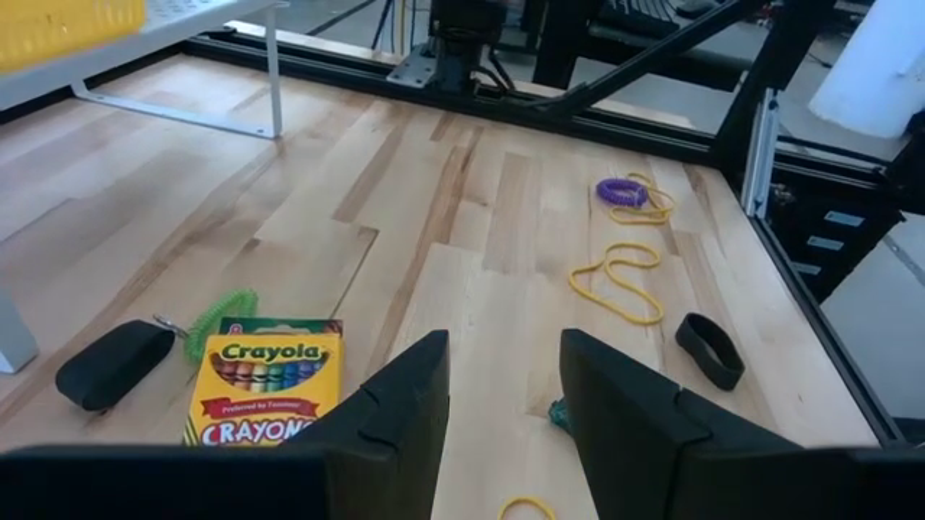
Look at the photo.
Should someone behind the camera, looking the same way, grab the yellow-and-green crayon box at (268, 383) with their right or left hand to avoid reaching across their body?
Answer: left
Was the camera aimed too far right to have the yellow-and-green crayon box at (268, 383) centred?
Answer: yes
